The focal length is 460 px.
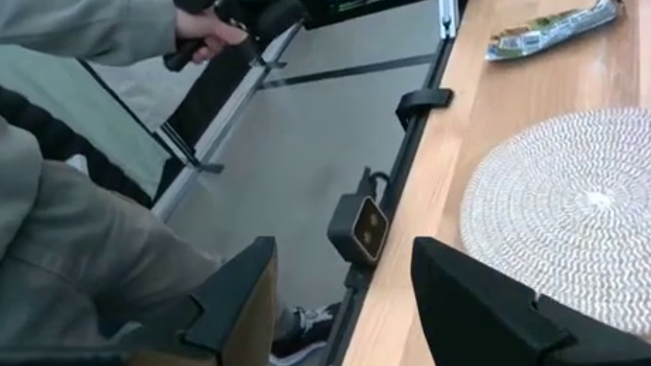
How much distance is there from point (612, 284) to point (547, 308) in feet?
0.89

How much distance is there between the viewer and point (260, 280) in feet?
0.26

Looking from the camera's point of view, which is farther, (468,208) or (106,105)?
(106,105)

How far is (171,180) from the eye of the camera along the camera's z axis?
2274 mm

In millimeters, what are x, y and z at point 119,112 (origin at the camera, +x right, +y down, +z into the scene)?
(-953, -326, 2040)

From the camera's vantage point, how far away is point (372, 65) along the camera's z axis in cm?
227.6

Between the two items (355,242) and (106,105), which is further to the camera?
(106,105)

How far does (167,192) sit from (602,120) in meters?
2.09

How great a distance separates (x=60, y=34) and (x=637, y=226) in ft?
1.82

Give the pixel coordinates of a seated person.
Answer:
(3, 188)

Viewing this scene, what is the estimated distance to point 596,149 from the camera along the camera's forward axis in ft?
1.21

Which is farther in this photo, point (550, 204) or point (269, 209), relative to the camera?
point (269, 209)

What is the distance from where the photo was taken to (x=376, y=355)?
1.106 feet

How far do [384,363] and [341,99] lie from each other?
1936 mm

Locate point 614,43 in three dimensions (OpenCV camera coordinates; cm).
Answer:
(27.6, -13.4, 44.5)

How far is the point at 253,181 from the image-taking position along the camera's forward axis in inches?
81.43

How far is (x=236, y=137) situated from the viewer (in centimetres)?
241.3

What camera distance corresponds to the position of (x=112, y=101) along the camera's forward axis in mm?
2008
